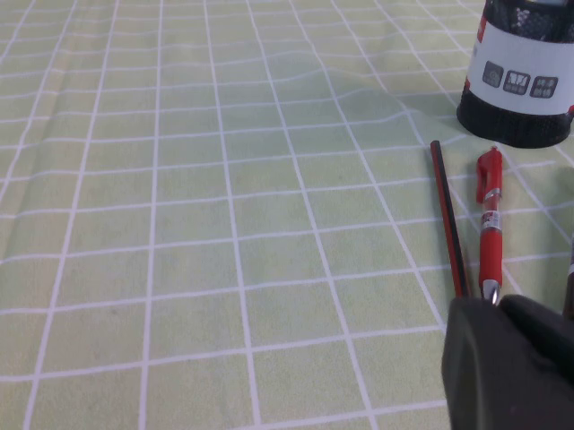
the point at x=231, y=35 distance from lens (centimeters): 54.7
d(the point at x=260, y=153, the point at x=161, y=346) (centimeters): 17.0
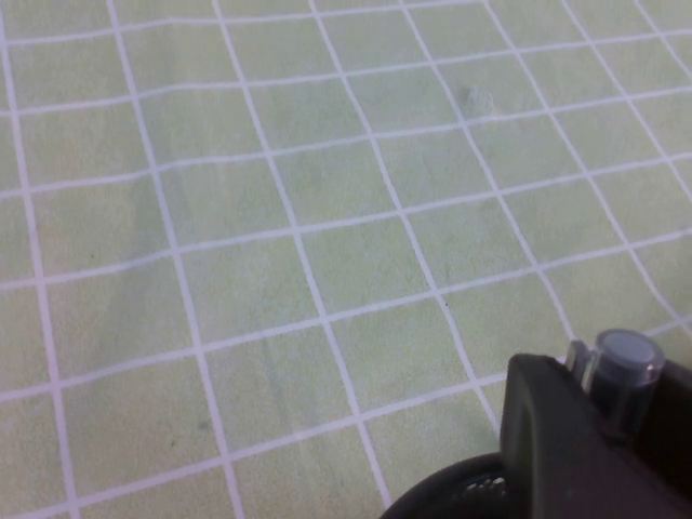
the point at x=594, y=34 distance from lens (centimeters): 35.8
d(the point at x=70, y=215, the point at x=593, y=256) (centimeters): 21.5
